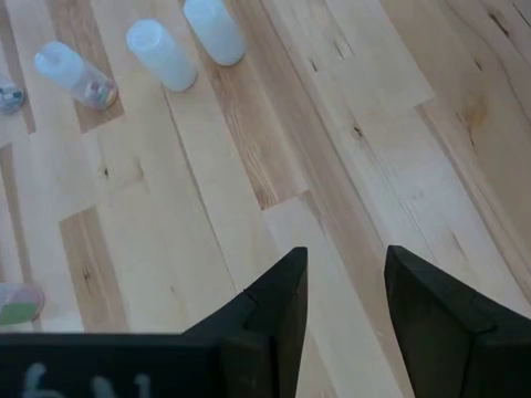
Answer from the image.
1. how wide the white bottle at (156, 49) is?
Probably around 3.1cm.
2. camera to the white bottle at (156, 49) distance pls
The white bottle at (156, 49) sits about 28.3cm away.
